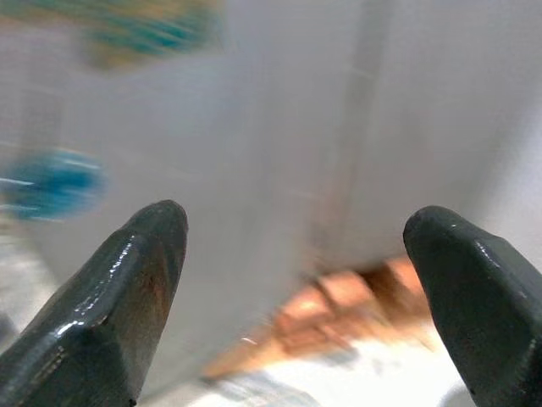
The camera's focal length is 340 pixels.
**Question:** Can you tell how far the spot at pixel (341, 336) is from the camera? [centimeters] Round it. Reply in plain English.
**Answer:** The spot at pixel (341, 336) appears at a camera distance of 88 cm.

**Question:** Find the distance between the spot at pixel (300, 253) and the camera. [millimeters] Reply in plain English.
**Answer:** The camera sees the spot at pixel (300, 253) at a depth of 793 mm.

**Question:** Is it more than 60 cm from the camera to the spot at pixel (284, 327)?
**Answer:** yep

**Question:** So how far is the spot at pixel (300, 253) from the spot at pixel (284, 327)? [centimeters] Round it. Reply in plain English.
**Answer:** The segment joining the spot at pixel (300, 253) and the spot at pixel (284, 327) has a length of 21 cm.

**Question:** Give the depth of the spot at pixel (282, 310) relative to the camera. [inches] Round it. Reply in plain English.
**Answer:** From the viewpoint of this photo, the spot at pixel (282, 310) is 34 in away.

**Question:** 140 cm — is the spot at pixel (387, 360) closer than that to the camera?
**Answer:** yep

